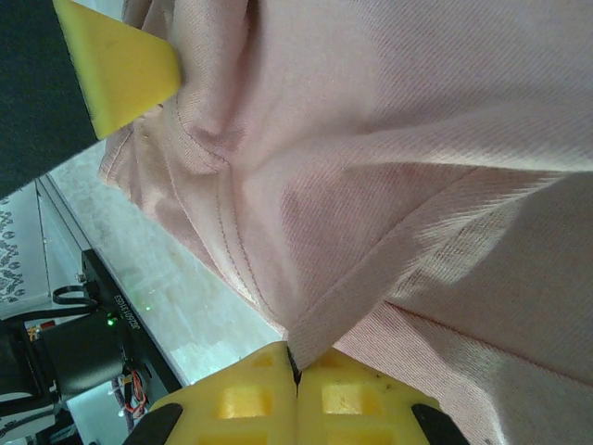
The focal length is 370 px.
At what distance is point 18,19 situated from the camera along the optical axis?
8.4cm

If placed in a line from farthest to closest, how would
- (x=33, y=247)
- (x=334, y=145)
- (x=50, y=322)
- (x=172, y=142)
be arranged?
(x=33, y=247) > (x=50, y=322) > (x=172, y=142) > (x=334, y=145)

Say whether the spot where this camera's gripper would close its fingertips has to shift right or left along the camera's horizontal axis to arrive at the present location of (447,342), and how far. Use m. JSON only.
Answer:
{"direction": "right", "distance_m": 0.037}

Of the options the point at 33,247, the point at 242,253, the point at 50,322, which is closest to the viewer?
the point at 242,253

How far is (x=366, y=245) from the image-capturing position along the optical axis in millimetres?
94

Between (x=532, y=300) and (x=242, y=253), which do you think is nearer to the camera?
(x=532, y=300)

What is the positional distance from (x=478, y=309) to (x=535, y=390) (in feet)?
0.065

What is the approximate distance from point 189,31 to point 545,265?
11.6cm

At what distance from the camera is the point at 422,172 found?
0.082m

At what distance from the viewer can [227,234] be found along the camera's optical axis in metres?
0.130

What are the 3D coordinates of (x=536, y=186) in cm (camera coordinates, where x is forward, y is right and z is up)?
(6.7, 4.4, 0.7)

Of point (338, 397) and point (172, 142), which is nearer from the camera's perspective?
point (338, 397)

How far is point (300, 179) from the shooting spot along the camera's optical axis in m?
0.101

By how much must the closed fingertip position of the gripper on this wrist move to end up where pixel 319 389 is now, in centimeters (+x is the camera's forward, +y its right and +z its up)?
(-2.4, 0.4, 0.4)

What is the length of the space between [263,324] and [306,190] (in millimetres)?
100

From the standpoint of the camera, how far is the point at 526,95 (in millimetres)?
66

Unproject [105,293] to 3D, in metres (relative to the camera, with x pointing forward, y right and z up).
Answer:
(0.343, -0.182, -0.063)

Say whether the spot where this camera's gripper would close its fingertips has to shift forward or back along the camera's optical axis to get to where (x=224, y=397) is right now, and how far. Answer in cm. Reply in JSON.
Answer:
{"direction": "back", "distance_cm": 2.3}

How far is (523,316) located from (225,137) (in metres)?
0.104

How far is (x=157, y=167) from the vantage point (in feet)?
0.585

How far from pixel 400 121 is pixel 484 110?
18mm

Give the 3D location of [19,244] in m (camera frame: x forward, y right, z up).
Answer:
(0.542, -0.416, -0.027)

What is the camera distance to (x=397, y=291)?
9.7 centimetres

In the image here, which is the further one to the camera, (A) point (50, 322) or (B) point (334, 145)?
(A) point (50, 322)

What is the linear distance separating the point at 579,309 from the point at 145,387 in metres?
0.345

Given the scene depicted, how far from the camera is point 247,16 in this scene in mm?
110

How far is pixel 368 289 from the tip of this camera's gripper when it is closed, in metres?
0.026
